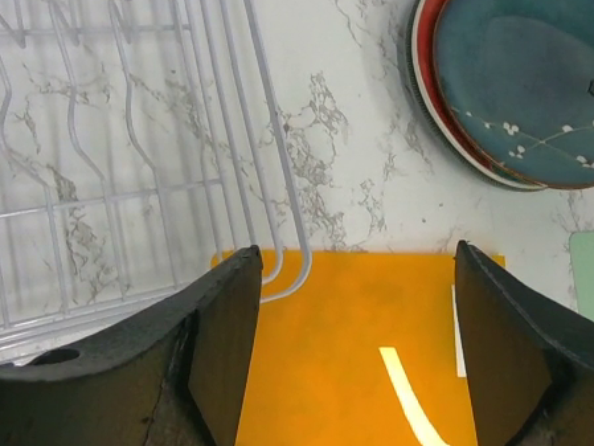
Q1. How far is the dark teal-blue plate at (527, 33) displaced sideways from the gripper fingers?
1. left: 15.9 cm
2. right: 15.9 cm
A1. 2

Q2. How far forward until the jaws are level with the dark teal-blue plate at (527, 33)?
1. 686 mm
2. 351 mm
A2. 2

